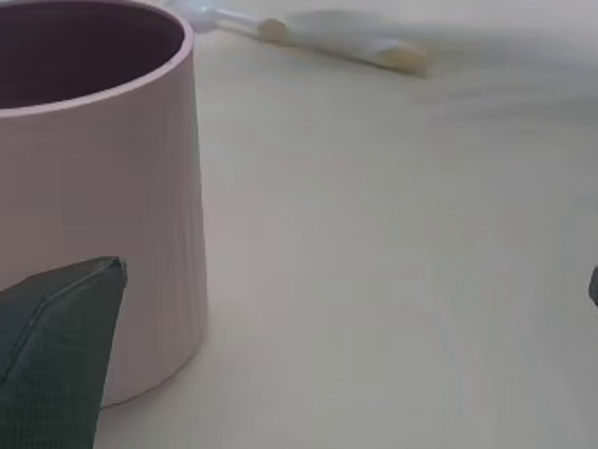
depth to the point at 148,437: 7.4 in.
range offset the point at 456,99 behind the point at 190,442: 7.6 in.
the point at 216,365 observed depth: 8.3 in.
viewer distance to the point at 448,379: 8.2 in.
depth of the point at 390,32: 18.3 in.
